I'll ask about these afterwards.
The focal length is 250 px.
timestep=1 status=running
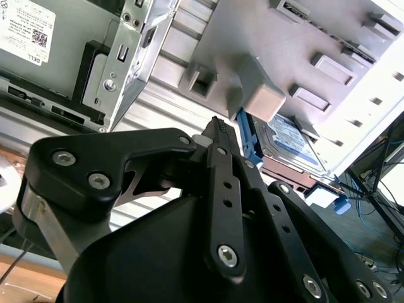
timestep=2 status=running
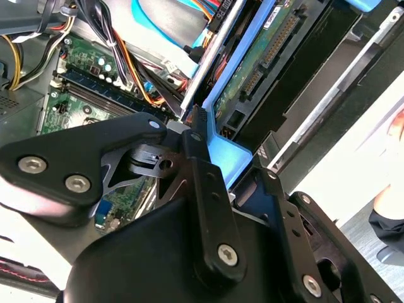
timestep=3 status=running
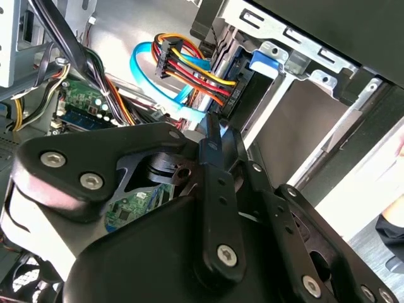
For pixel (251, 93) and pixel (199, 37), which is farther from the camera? pixel (251, 93)
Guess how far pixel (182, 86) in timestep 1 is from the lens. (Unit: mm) 356 millimeters
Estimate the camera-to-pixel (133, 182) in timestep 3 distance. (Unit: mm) 102 millimeters
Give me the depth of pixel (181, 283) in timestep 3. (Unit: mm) 61 millimeters
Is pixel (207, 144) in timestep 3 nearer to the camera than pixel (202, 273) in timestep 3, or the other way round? pixel (202, 273) in timestep 3
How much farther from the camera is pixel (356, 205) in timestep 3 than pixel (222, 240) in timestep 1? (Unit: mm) 342 millimeters
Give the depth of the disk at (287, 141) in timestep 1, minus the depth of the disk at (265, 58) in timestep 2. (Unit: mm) 157 millimeters
